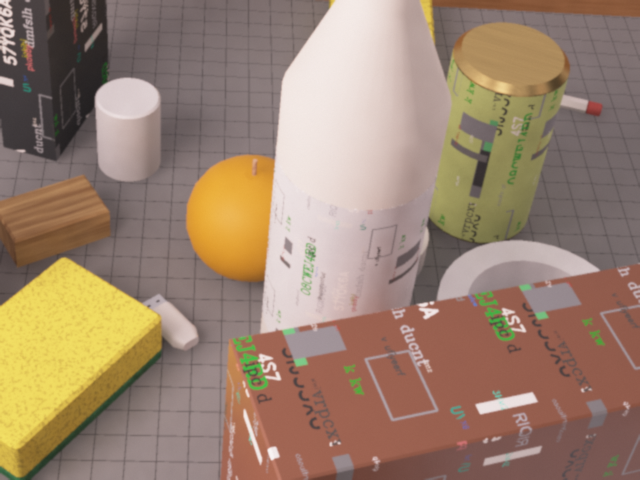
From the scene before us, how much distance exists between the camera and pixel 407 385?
41.3 centimetres

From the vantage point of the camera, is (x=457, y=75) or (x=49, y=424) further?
(x=457, y=75)

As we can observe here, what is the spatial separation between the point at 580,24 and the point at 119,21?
0.342m

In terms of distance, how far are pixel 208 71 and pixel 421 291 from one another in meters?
0.237

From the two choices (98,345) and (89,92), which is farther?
(89,92)

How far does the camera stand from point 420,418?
0.404 m

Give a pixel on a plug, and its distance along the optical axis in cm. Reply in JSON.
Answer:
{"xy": [173, 324], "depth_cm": 68.5}

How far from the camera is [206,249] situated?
694mm

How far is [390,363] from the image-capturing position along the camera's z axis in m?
0.419

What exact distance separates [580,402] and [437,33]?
0.544 m

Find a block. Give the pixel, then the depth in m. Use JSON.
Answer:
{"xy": [52, 220], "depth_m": 0.715}

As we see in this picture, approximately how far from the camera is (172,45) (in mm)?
879

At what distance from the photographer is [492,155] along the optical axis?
2.334 ft

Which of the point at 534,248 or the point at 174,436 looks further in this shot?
the point at 534,248

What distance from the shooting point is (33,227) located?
0.710m

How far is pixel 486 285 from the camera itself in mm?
730

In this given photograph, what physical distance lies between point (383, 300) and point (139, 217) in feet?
0.681

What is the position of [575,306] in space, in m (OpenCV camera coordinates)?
(0.091, 0.024, 0.446)

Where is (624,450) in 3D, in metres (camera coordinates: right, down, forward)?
(0.106, 0.073, 0.436)
